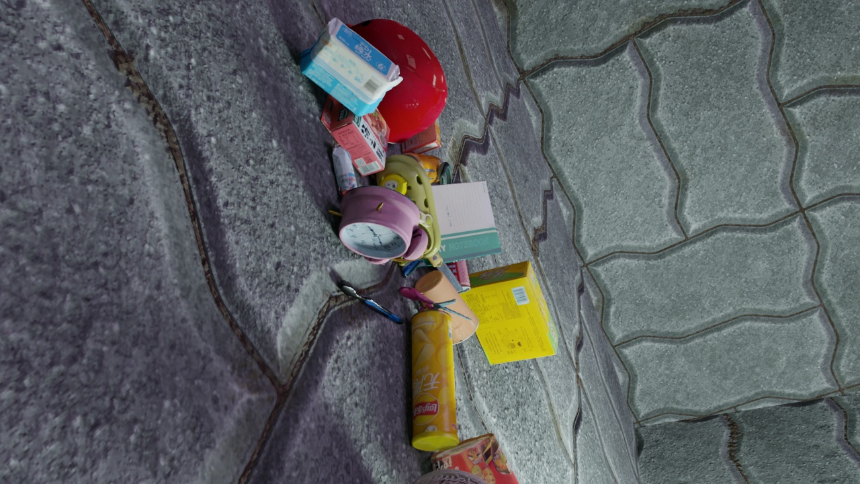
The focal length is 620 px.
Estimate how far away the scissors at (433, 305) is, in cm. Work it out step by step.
Opposite edges: (398, 289), (470, 319)
Physical size across the line of sight ≈ 13.1 cm
Size in the image = √((470 − 398)² + (319 − 289)²) = 78 px
Depth = focal length × physical size / size in the image = 620 × 13.1 / 78 = 104.1 cm
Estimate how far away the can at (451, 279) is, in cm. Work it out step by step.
Opposite edges: (441, 264), (466, 291)
Physical size across the line of sight ≈ 7.1 cm
Size in the image = √((466 − 441)² + (291 − 264)²) = 37 px
Depth = focal length × physical size / size in the image = 620 × 7.1 / 37 = 119.0 cm
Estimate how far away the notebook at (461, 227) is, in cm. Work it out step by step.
Opposite edges: (461, 182), (471, 258)
Physical size across the line of sight ≈ 14.5 cm
Size in the image = √((471 − 461)² + (258 − 182)²) = 77 px
Depth = focal length × physical size / size in the image = 620 × 14.5 / 77 = 116.8 cm
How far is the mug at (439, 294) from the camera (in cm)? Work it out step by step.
Opposite edges: (424, 274), (469, 337)
Physical size across the line of sight ≈ 14.0 cm
Size in the image = √((469 − 424)² + (337 − 274)²) = 77 px
Depth = focal length × physical size / size in the image = 620 × 14.0 / 77 = 112.7 cm
